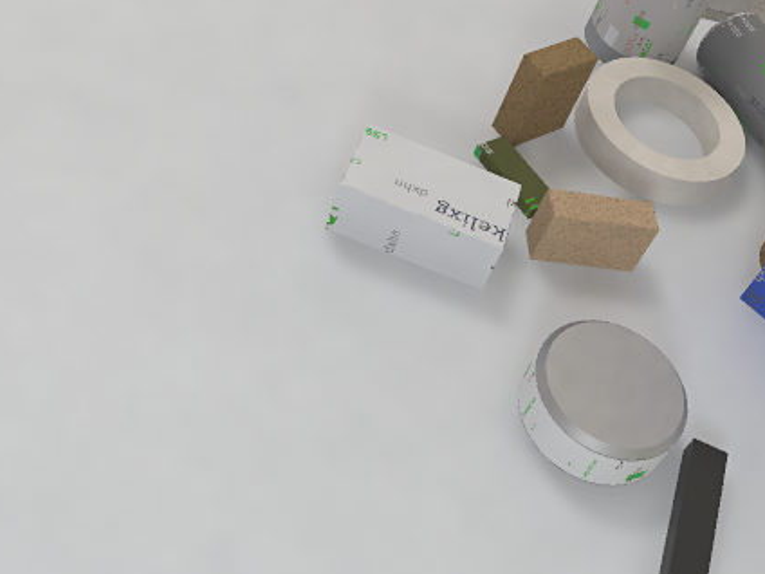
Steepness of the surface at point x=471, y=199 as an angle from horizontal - 0 degrees
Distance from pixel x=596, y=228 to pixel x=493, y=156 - 8.8 cm
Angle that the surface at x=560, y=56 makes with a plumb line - 90 degrees
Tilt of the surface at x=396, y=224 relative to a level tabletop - 90 degrees
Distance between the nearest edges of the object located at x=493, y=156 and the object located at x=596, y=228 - 1.0 cm
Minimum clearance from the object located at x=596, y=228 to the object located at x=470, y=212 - 1.6 cm
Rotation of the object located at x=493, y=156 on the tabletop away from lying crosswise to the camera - 55 degrees
